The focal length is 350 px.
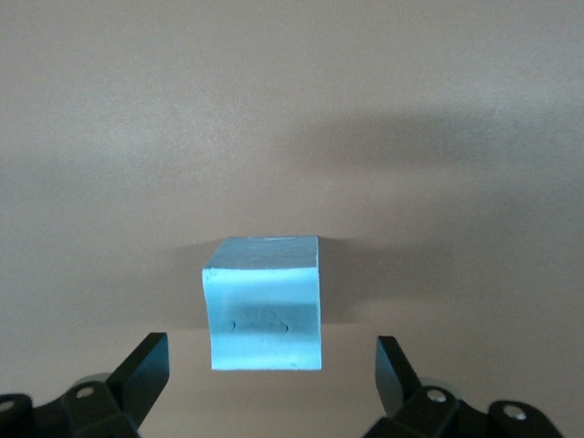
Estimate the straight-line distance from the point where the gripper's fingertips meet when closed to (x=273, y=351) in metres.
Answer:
0.020

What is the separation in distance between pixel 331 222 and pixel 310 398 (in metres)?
0.131

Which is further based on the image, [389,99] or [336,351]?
[336,351]

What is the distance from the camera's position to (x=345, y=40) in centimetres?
20.0

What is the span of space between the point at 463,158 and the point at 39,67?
0.852ft

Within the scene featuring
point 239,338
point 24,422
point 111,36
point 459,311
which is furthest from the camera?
point 459,311

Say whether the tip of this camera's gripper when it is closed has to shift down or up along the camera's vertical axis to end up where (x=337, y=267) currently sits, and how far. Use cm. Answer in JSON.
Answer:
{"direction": "up", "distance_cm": 3.3}

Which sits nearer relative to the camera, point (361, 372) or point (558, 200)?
point (558, 200)

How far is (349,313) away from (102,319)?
6.79 inches

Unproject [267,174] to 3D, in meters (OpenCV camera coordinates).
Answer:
(-0.017, -0.030, 0.219)

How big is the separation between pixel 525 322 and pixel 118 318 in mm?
277

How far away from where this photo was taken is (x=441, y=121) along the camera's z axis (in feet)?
0.681

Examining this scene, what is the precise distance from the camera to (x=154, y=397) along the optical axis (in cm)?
13.7

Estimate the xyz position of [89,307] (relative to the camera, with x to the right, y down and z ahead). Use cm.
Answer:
(-14.3, 5.9, 24.5)

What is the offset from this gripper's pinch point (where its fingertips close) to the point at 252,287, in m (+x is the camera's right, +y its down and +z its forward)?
(-0.011, -0.030, 0.013)

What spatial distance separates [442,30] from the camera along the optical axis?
0.644ft

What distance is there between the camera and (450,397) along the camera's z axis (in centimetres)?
10.4

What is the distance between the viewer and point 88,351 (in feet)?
0.829

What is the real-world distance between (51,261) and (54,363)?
0.261ft

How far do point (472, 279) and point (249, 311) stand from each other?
0.481 feet

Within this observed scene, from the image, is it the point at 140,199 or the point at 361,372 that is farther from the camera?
the point at 361,372

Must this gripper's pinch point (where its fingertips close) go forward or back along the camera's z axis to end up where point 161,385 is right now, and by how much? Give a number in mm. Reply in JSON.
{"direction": "back", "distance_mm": 20}

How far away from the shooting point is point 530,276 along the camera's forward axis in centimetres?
22.6

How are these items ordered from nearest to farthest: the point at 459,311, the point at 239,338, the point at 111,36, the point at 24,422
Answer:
the point at 24,422 < the point at 239,338 < the point at 111,36 < the point at 459,311

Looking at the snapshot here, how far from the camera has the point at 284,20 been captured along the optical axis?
0.199 meters

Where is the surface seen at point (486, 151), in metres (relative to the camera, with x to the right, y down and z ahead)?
(0.115, -0.043, 0.210)

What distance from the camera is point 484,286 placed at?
0.229m
